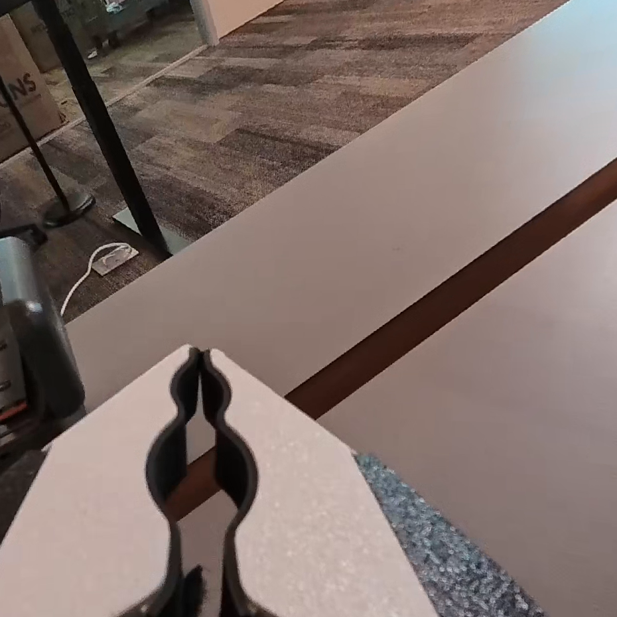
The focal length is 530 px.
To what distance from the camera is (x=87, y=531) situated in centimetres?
7.0

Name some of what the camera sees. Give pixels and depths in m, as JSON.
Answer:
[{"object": "grey table", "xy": [564, 458], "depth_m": 0.181}]

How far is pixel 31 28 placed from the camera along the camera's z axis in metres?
3.478

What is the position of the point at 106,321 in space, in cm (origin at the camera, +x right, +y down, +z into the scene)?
(-12.3, 1.0, 30.4)

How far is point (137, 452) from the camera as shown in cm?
8.8

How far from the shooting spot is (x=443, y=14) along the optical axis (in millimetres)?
2828

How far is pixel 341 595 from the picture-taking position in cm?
6.7

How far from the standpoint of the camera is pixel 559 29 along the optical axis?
0.459 m

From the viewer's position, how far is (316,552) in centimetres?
7.3

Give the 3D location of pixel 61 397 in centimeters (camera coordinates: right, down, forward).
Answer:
(-8.7, 3.2, 17.0)

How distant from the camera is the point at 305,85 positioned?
265.7 cm
